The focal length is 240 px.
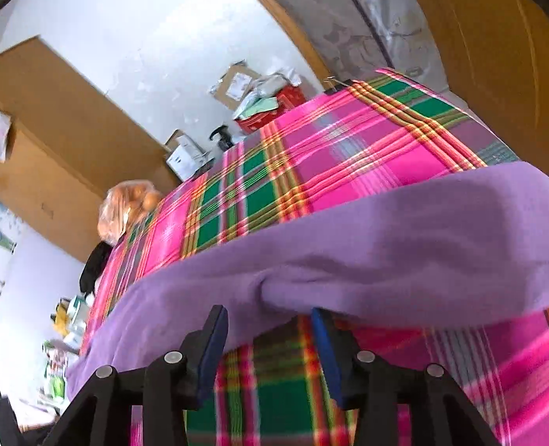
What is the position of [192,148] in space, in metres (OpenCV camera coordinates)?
(-0.457, -0.432, 1.264)

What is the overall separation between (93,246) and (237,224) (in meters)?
1.365

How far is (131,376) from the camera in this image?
0.060 m

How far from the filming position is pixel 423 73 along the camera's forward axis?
1109 mm

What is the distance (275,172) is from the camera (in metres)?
0.257

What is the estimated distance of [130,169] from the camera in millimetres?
1049

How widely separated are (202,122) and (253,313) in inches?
51.70

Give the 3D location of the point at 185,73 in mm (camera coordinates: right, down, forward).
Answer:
(-447, -779, 1004)

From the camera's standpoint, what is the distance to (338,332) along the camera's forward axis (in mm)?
88

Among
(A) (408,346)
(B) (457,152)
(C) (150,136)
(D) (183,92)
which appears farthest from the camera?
(C) (150,136)

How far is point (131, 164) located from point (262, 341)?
1238 millimetres

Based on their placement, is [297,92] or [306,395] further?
[297,92]

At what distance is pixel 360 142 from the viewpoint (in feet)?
0.672

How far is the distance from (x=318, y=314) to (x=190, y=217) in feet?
0.853

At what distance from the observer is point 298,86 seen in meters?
0.965

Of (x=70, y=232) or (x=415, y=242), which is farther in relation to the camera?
(x=70, y=232)

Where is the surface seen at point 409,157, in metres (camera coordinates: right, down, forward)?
(0.105, -0.053, 0.161)

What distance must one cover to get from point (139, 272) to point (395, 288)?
36.3 centimetres

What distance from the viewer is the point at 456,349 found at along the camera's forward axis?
77 mm

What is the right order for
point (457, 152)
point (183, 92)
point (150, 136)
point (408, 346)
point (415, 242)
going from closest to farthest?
point (408, 346)
point (415, 242)
point (457, 152)
point (183, 92)
point (150, 136)

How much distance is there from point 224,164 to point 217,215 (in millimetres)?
116

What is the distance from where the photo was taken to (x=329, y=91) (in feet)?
1.023

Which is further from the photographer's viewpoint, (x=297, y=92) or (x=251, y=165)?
(x=297, y=92)
